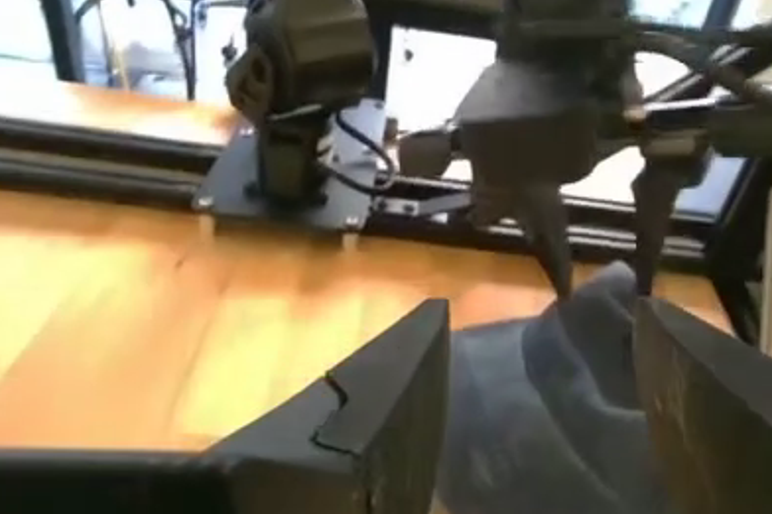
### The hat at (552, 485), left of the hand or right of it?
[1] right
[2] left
[1] right

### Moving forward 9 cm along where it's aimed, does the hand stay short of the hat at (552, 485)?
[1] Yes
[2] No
[1] Yes

